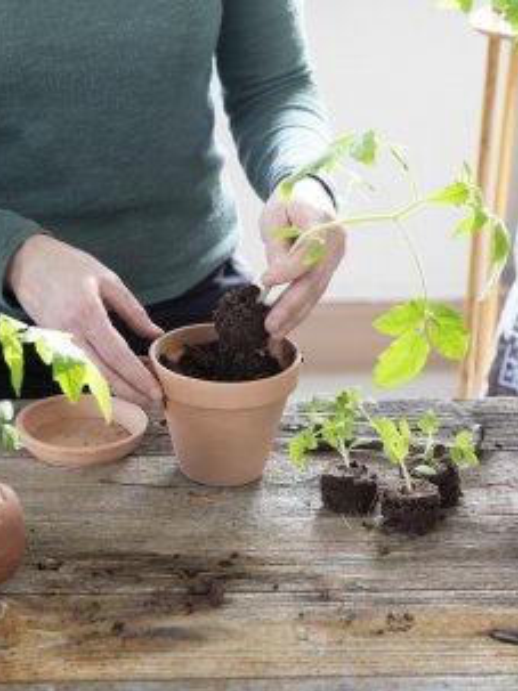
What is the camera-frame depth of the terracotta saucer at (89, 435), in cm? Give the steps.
Edge pixels: (15, 427), (149, 419)
True span across the line of sight: about 13.9 cm
Span in pixels = sqrt((149 - 15)^2 + (427 - 419)^2) = 134 px
Focal length: about 1220 px
Distance from the camera = focal length * true span / span in pixels = 1220 * 13.9 / 134 = 126.6 cm
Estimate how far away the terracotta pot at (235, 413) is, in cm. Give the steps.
Edge pixels: (210, 323), (210, 486)
True span across the line of sight: about 15.5 cm
Span in pixels = 486 - 323 = 163 px
Distance from the camera = focal length * true span / span in pixels = 1220 * 15.5 / 163 = 116.0 cm
